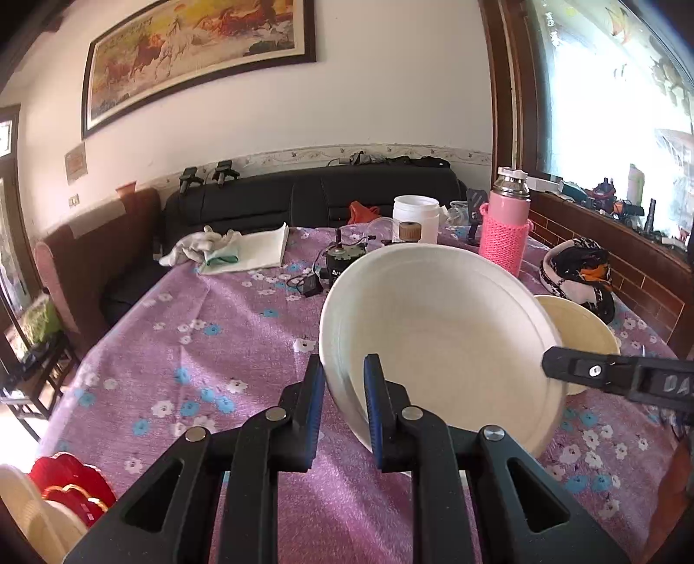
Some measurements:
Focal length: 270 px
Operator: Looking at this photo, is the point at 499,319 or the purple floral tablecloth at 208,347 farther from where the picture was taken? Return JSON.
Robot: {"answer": "purple floral tablecloth at 208,347"}
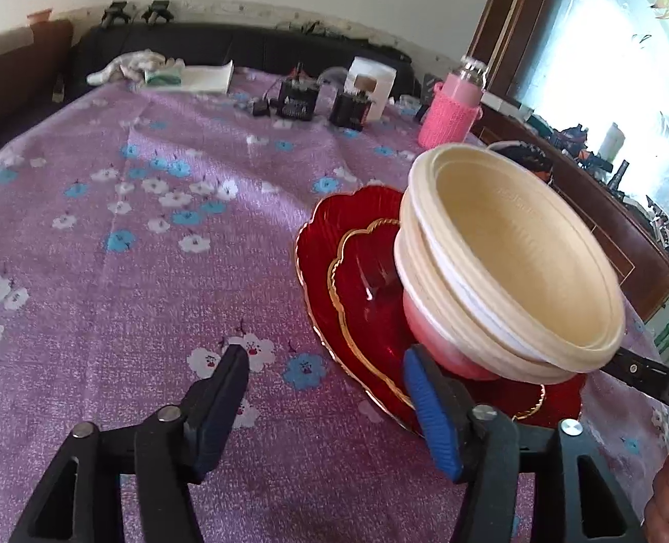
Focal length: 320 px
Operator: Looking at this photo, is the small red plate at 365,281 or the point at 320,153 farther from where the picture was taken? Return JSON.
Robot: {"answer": "point at 320,153"}
